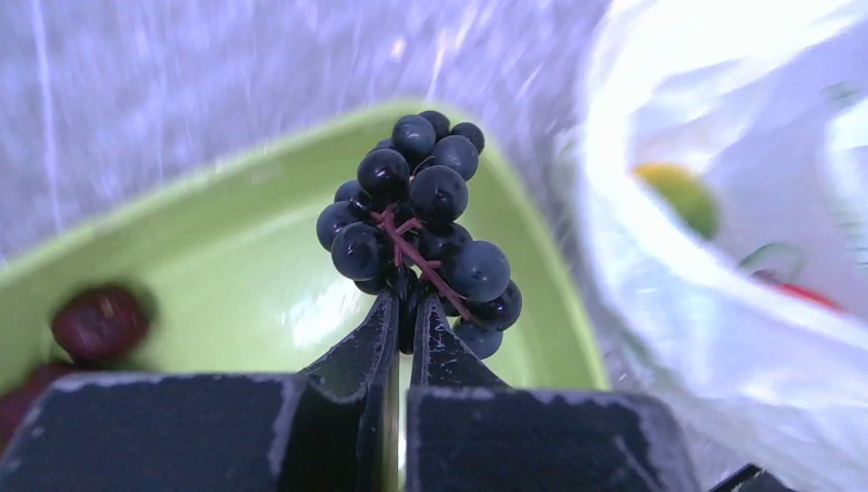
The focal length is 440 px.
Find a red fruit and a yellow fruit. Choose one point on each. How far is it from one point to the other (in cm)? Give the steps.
Red fruit: pixel (100, 322), depth ≈ 27.5 cm
Yellow fruit: pixel (674, 181), depth ≈ 27.9 cm
Gap in the image plane ≈ 37.3 cm
Depth gap = 27.9 − 27.5 = 0.4 cm
Straight-line distance = √(gap in the image plane² + depth gap²) = √(37.3² + 0.4²) = 37.3 cm
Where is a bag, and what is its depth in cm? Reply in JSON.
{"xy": [703, 261], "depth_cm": 16.4}
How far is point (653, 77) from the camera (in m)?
0.197
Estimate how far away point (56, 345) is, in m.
0.279
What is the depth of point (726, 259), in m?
0.367
